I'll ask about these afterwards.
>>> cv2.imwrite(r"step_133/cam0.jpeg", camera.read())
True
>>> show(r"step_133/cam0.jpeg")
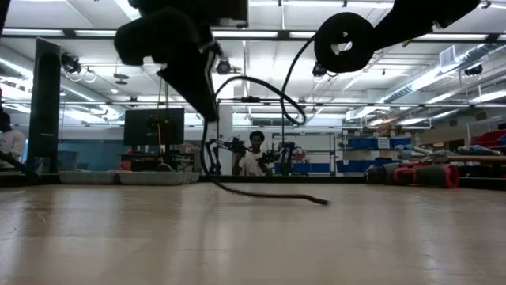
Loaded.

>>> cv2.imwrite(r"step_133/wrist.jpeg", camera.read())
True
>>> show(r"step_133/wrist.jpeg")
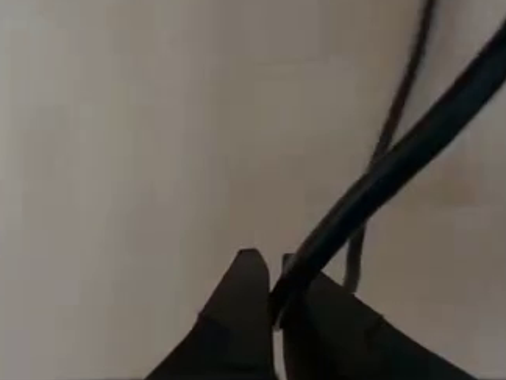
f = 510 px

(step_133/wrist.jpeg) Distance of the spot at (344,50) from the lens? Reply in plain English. Somewhere near 7.8 inches.
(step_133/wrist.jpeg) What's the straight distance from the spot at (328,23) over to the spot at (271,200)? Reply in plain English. I get 2.9 inches.
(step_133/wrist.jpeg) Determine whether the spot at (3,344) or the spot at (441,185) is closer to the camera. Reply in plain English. The spot at (441,185) is closer.
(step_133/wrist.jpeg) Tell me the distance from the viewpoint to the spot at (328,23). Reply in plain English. The depth is 7.9 inches.
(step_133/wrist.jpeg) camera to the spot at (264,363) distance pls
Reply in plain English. The depth is 2.5 inches.
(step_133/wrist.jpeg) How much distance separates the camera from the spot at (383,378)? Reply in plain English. I'd estimate 2.3 inches.
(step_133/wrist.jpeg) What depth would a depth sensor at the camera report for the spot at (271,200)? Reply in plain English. Around 8.2 inches.
